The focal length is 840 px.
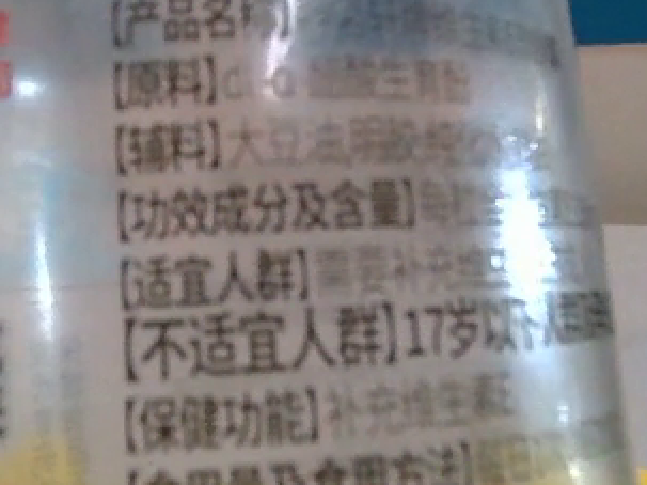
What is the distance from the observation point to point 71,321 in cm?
4.9

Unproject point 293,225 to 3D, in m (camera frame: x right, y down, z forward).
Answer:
(-0.002, -0.001, 0.050)

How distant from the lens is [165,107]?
5.0 centimetres

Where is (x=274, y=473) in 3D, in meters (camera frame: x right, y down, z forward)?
(-0.003, 0.013, 0.049)

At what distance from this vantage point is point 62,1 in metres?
0.05

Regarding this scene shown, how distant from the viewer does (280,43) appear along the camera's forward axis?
5.2 centimetres

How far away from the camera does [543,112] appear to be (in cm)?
6.1

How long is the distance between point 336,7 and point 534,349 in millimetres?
26

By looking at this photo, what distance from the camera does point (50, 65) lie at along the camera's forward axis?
2.00 inches

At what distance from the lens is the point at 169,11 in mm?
51

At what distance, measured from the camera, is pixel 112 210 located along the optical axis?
4.9 cm

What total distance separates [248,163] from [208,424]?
1.5 centimetres

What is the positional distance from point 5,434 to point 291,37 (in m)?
0.03

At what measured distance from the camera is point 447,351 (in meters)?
0.05

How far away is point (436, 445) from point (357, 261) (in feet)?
0.04

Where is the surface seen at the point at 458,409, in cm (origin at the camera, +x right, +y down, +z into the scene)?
(0.8, 1.0, 5.4)
